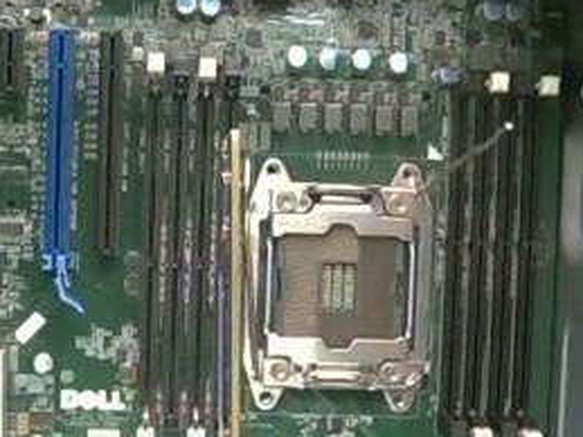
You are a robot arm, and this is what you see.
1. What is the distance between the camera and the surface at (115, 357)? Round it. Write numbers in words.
thirty-six centimetres
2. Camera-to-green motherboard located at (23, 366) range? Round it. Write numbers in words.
thirty-five centimetres
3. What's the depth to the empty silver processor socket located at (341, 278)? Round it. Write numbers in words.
thirty-seven centimetres
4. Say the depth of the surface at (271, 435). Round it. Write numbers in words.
thirty-seven centimetres
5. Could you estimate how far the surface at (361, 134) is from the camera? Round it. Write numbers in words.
thirty-seven centimetres
